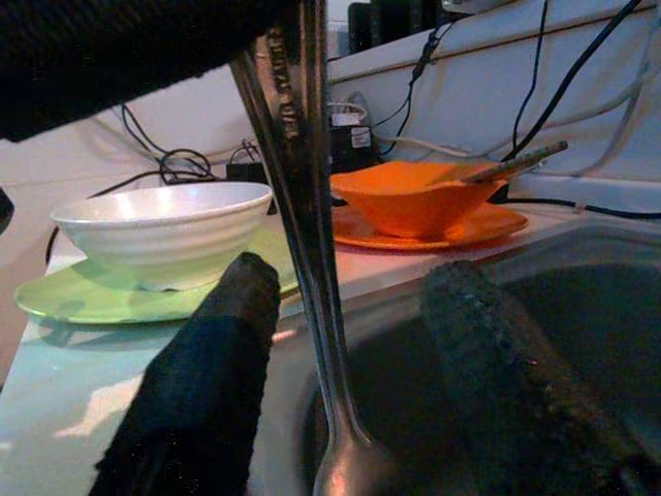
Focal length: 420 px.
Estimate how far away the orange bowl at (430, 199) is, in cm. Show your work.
Real size: about 13.2 cm
Edges: (341, 198), (484, 201)
Apparent size = sqrt((484 - 341)^2 + (201 - 198)^2) = 143 px
Distance from the camera = focal length * real size / apparent size = 420 * 13.2 / 143 = 38.8 cm
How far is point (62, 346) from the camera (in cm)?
26.7
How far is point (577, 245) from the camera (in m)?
0.368
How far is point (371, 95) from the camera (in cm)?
77.8
